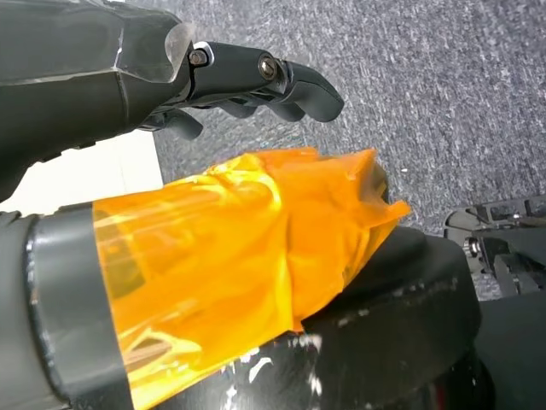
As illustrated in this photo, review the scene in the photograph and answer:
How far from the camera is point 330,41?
64.3 cm

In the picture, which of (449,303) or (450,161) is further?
(450,161)

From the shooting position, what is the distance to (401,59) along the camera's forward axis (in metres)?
0.56

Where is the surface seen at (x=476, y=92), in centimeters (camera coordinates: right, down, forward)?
(26.1, -14.5, 50.1)

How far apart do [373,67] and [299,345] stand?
61.0 centimetres

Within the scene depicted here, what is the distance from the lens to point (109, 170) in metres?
0.81

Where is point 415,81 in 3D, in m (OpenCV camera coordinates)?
(0.204, -0.178, 0.552)

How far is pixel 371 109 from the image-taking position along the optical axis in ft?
1.99

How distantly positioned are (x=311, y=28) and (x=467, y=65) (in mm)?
278

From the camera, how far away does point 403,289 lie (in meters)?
0.07

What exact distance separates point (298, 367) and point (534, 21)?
553mm

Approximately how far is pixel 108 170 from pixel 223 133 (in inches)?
10.89

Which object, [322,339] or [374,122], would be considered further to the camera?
[374,122]

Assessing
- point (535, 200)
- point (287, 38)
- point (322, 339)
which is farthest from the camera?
point (287, 38)

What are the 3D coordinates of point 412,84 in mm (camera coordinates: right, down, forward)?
(201, -176, 557)

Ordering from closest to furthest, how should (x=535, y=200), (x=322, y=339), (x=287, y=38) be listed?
1. (x=322, y=339)
2. (x=535, y=200)
3. (x=287, y=38)

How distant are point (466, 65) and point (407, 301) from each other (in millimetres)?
536

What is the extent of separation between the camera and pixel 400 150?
58.0 cm

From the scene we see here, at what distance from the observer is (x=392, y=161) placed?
0.59 m

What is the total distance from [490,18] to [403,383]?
21.89 inches

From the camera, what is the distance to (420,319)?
0.212 feet

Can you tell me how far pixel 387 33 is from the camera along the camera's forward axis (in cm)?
57.5

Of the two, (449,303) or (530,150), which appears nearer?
(449,303)
